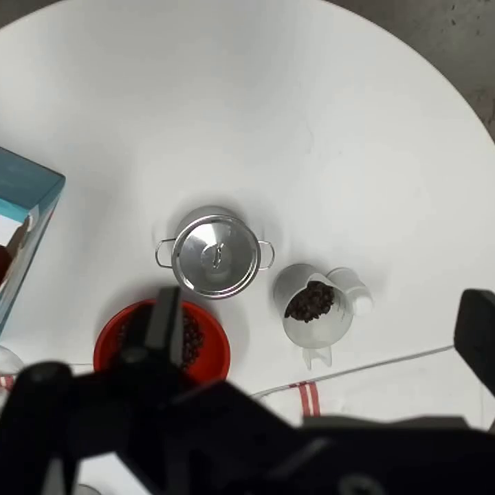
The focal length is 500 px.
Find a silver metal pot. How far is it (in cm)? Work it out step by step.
Position in the image: (217, 246)
Edges: (186, 287), (243, 222)
Size in pixels = √((243 - 186)² + (287 - 222)²) = 86 px
Physical size ≈ 9.7 cm
Distance from the camera = focal length · physical size / size in pixels = 500 · 9.7 / 86 = 56.4 cm
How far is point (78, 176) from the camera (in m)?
0.574
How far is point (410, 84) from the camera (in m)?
0.588
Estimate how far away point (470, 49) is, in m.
1.354
